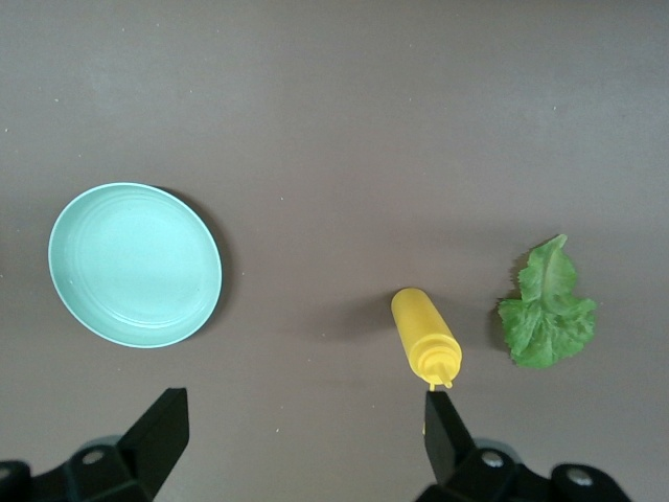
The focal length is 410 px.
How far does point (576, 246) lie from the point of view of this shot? Somewhere near 47.7 centimeters.
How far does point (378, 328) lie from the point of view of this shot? Somewhere near 50.5 centimeters.
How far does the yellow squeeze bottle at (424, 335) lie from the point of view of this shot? Somewhere near 36.5 centimeters.
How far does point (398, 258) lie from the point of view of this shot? Somewhere near 48.2 centimeters.
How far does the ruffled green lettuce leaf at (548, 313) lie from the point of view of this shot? Somewhere near 48.6 centimeters.
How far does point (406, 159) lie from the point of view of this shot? Somewhere near 45.2 centimeters.
